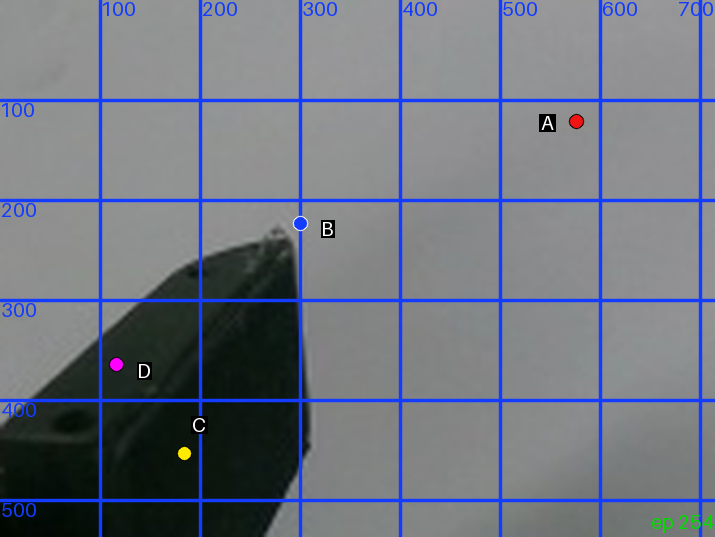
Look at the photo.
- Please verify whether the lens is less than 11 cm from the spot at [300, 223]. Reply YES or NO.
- NO
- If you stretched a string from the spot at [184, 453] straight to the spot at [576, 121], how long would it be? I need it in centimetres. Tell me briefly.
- approx 12.0 cm
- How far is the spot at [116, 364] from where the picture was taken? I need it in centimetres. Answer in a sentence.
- That's 7.9 cm.
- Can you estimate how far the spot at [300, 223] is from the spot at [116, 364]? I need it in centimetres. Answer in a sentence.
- The distance is about 10.6 cm.
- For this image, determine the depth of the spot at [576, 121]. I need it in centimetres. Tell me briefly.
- Around 17.5 cm.
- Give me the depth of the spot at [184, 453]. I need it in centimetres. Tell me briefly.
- 7.8 cm, roughly.
